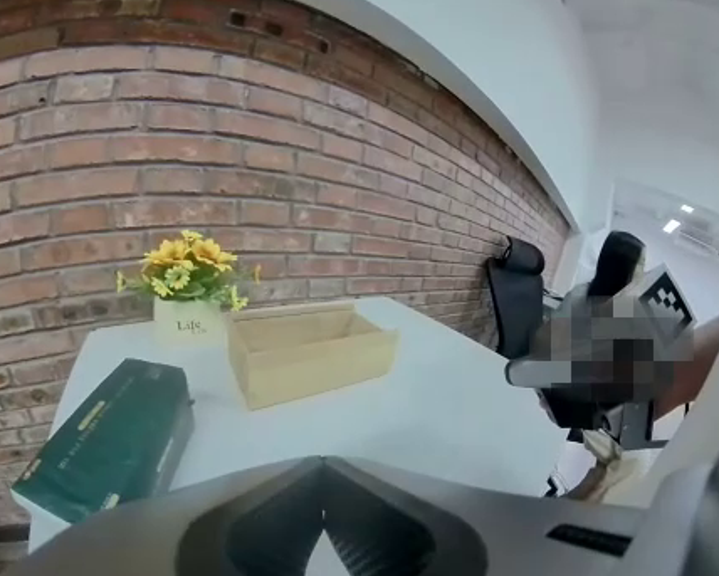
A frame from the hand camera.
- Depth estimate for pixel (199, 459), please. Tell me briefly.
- Roughly 179 millimeters from the viewpoint.
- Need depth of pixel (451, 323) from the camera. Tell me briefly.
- I'd estimate 1222 millimeters.
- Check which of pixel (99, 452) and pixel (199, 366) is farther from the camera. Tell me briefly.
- Pixel (199, 366) sits farther back.
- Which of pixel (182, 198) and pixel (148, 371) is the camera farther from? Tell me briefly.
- Pixel (182, 198) is more distant.
